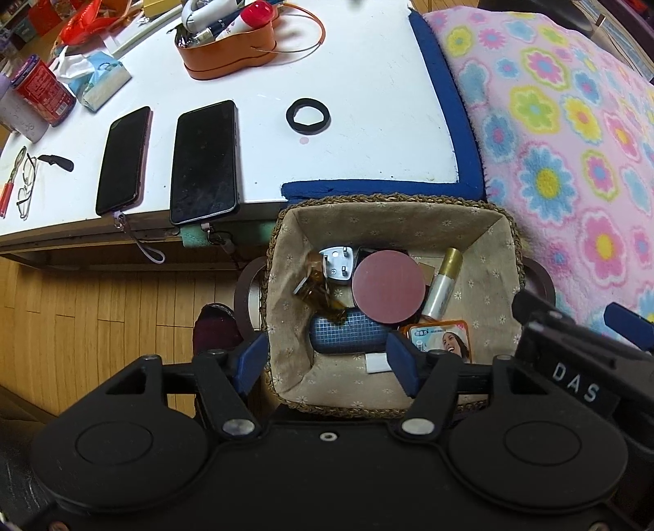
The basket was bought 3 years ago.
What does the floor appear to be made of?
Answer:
It appears to be made of wood.
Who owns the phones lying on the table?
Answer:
The photo can't tell us who owns them.
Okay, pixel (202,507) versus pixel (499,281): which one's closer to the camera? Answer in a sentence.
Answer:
Pixel (202,507) sits closer.
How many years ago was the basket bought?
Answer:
It was bought 3 years ago.
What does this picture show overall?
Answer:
A black gripper is positioned near a fabric-lined container of small items, beside a white table with two phones and a pink floral cloth.
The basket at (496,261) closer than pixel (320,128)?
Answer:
yes
